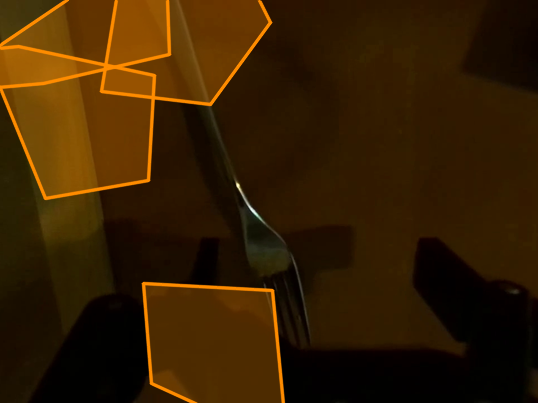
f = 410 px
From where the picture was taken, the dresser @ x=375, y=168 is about 18 cm away.
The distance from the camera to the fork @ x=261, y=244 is 20 cm.
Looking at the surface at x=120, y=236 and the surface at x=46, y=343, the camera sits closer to the surface at x=46, y=343.
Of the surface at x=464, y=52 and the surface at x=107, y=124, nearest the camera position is the surface at x=464, y=52.
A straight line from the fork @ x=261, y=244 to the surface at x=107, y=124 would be 9 cm long.
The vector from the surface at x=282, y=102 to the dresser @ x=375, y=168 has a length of 5 cm.
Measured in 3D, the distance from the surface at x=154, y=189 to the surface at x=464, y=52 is 15 cm.
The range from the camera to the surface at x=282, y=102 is 18 cm.
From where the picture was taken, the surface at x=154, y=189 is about 20 cm away.
